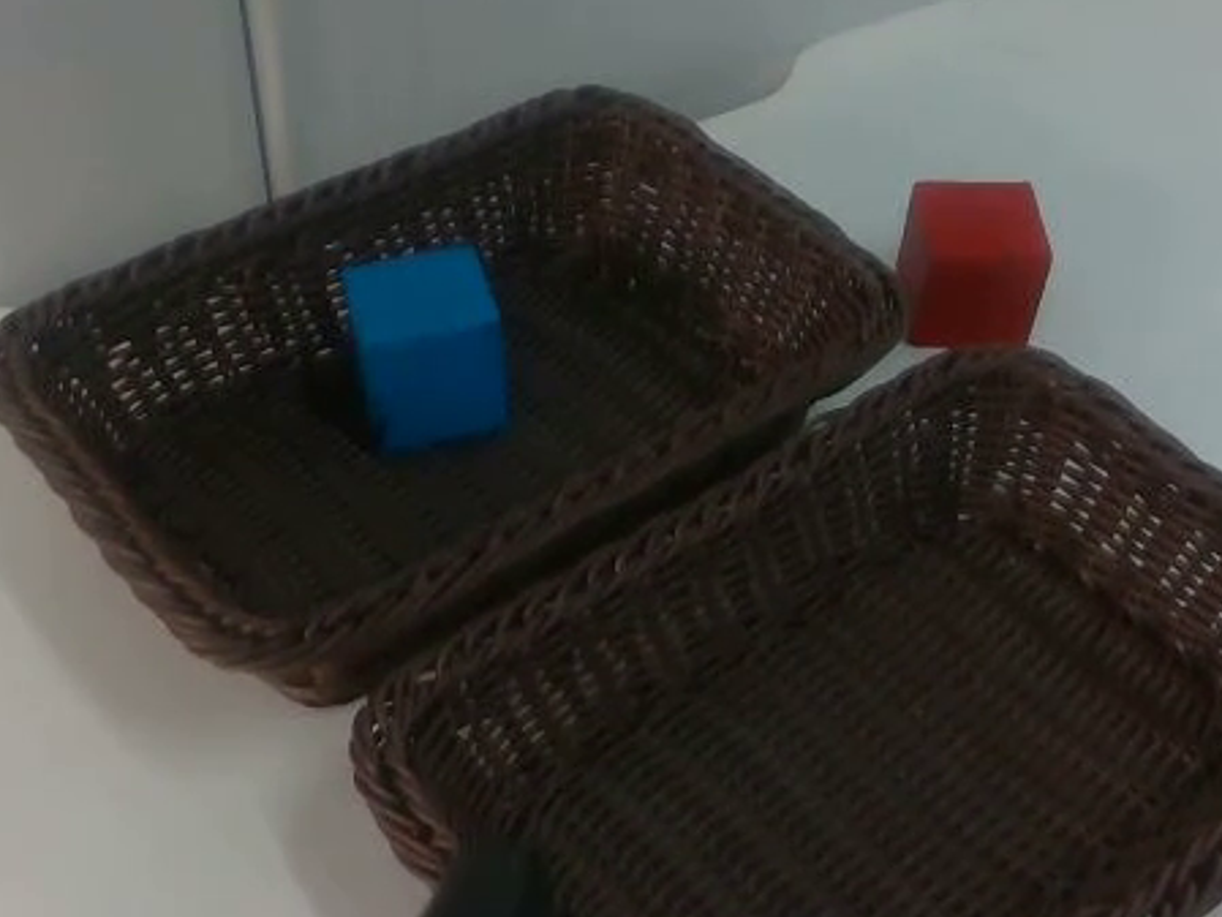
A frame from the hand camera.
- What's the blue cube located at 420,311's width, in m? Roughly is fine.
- 0.05 m
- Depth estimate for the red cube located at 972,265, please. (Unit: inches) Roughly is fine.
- 26 in
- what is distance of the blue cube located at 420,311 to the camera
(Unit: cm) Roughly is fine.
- 58 cm
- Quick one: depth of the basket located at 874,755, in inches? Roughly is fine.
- 21 in
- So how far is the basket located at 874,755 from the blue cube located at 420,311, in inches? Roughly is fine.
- 9 in
